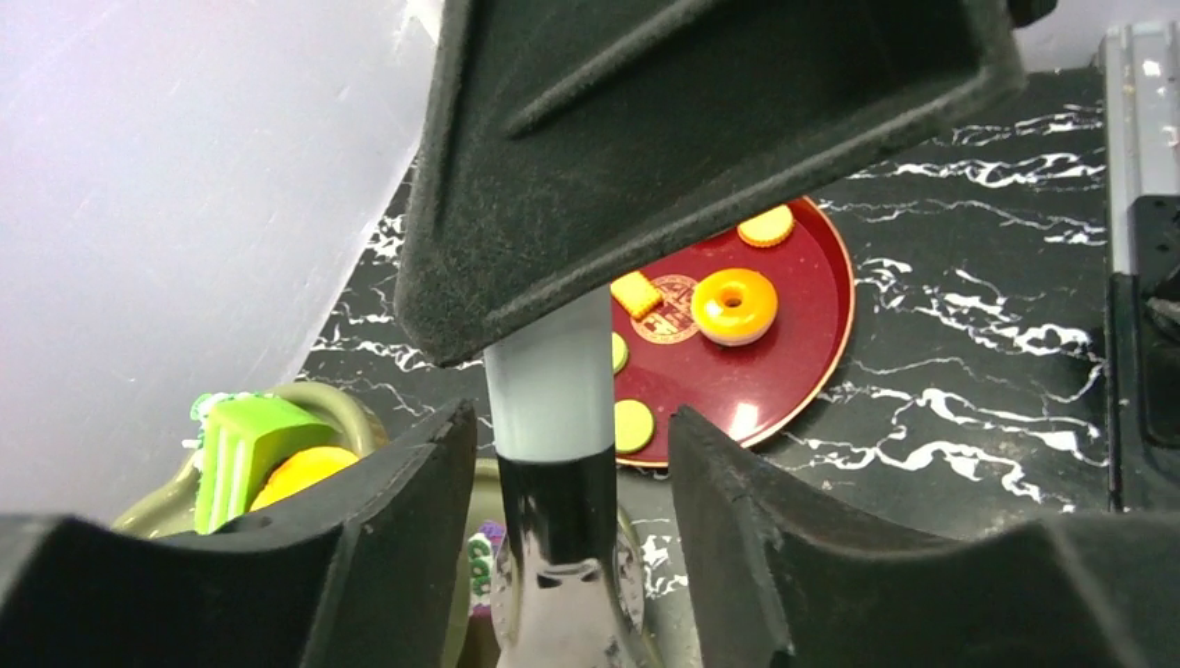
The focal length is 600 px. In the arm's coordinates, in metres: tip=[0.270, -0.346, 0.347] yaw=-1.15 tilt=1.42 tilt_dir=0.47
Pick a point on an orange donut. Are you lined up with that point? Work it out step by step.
Orange donut: at (735, 298)
Where the gripper would land if it went straight down: (720, 593)
Gap right in the image: about 0.042 m
Gap up in the image: about 0.221 m
Image right, in the arm's axes = (cos(yaw), sin(yaw)) = (cos(-1.15), sin(-1.15)) = (0.408, -0.913)
Image up, in the arm's axes = (-sin(yaw), cos(yaw)) = (0.913, 0.408)
Move = gap right * image right + gap up * image up = 0.042 * (0.408, -0.913) + 0.221 * (0.913, 0.408) = (0.219, 0.052) m
Target = tip + move = (0.270, -0.346) + (0.219, 0.052) = (0.489, -0.294) m
Length of the move = sqrt(0.219^2 + 0.052^2) = 0.225 m
Lined up (within 0.02 m)? 0.225 >= 0.02, so no
